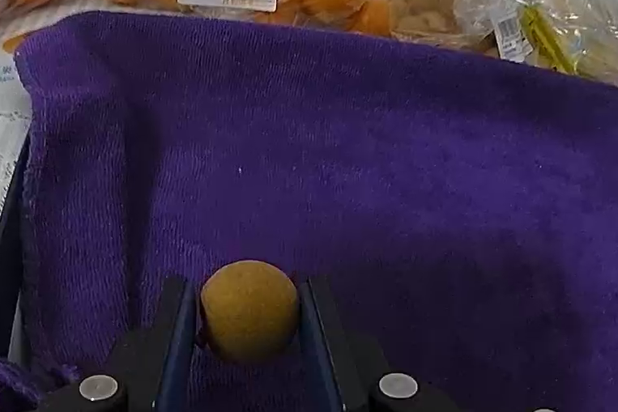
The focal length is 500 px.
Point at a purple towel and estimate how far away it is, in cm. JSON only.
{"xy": [498, 219], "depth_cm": 18.9}
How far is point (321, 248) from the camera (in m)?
0.17
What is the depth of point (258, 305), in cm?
10.7
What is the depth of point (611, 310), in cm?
16.1
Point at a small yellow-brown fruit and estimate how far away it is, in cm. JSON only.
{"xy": [246, 299], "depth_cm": 10.7}
